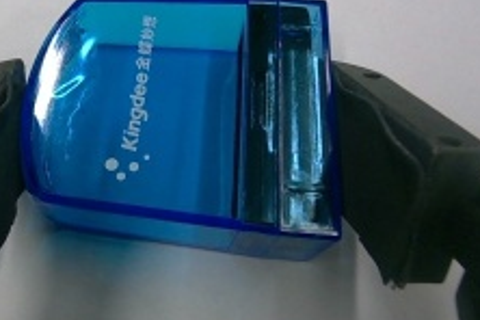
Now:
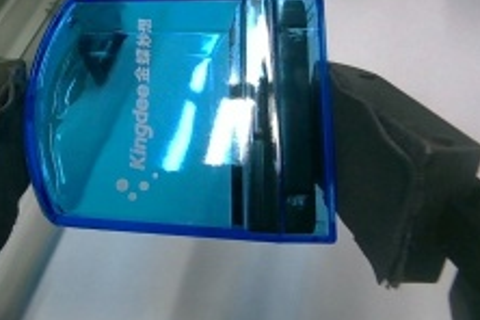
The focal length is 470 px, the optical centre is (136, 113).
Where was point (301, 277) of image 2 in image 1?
out of view
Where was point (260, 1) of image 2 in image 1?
moved
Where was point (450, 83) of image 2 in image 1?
[352, 10]
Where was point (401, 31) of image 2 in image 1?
out of view
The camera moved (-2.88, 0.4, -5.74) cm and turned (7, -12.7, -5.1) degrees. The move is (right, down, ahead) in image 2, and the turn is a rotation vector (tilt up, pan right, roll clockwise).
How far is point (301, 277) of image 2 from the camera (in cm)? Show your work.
In image 1: out of view, so can't triangulate
Estimated depth ≈ 13.8 cm
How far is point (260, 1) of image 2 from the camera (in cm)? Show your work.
In image 1: it moved, so can't triangulate
Estimated depth ≈ 9.8 cm
